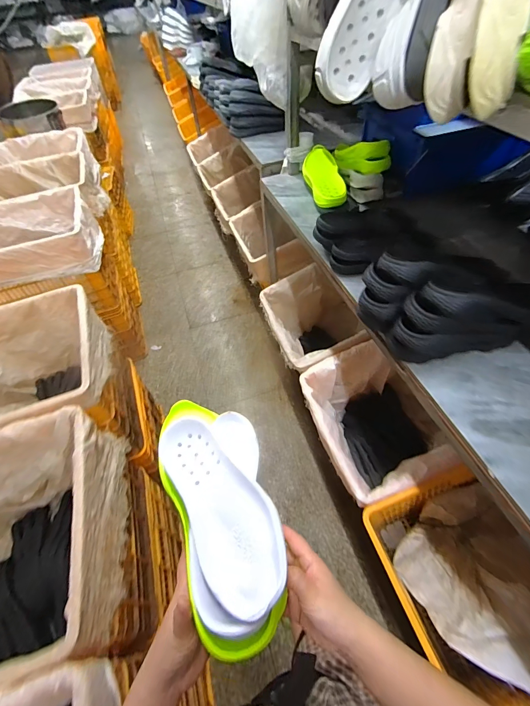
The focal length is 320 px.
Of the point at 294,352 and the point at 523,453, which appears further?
the point at 294,352

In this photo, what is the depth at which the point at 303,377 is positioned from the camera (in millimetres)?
1142

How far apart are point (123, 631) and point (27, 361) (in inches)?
37.10

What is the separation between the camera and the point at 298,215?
1004 millimetres

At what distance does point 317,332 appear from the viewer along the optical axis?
168.3 cm

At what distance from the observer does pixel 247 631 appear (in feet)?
0.918

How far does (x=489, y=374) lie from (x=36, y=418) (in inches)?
38.56

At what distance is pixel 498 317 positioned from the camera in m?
0.537

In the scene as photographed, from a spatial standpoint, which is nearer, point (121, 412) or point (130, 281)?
point (121, 412)

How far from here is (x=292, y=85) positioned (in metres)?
0.984

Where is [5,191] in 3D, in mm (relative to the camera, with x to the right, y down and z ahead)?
(-1508, -939, 1885)

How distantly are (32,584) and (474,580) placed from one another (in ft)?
3.770

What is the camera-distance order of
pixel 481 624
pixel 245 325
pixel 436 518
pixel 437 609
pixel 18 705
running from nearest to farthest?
1. pixel 18 705
2. pixel 481 624
3. pixel 437 609
4. pixel 436 518
5. pixel 245 325

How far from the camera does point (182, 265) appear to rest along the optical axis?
260.8 cm

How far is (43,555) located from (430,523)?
113.9 centimetres

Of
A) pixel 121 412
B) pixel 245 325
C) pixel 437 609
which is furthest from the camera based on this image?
pixel 245 325

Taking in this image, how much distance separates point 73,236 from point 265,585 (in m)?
1.515

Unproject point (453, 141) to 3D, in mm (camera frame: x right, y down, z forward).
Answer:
(496, -557, 850)

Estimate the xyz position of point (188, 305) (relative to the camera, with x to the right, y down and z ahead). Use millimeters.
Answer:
(-528, -326, 2242)

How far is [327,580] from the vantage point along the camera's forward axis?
0.370 m

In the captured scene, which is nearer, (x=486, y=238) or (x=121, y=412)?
(x=486, y=238)

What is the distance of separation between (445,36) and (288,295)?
114.0 cm

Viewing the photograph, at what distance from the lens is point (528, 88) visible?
38.6 centimetres
